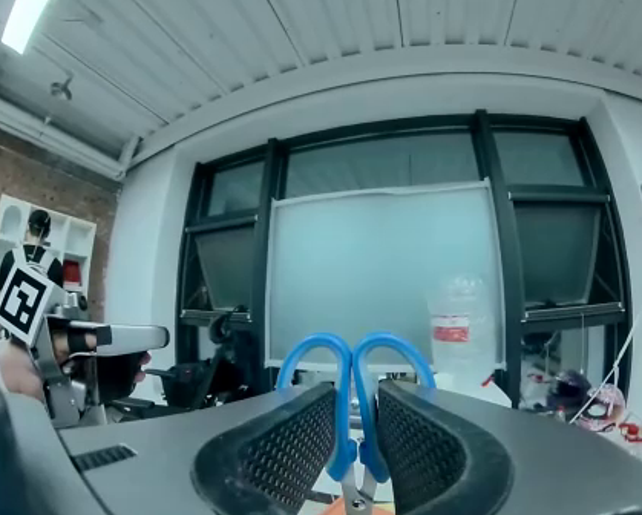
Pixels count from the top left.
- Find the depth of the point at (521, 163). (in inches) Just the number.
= 50.7
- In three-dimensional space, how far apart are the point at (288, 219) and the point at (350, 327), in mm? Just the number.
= 918
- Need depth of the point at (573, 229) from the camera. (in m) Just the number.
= 1.025
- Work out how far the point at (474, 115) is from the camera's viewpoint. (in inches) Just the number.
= 53.2
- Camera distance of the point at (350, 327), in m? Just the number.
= 1.481
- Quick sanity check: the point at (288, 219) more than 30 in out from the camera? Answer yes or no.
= Yes
